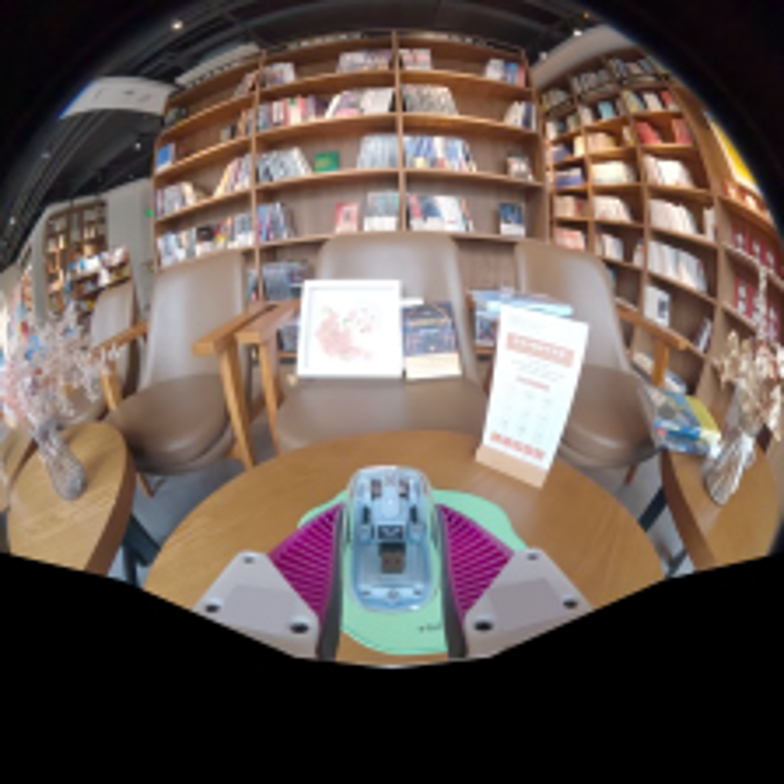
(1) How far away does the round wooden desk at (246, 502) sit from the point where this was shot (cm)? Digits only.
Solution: 34.6
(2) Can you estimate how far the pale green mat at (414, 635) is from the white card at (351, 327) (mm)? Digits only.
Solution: 780
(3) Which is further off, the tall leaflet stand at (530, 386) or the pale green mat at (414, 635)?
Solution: tall leaflet stand
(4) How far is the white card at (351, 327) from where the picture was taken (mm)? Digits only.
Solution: 861
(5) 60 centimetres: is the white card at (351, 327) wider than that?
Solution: no
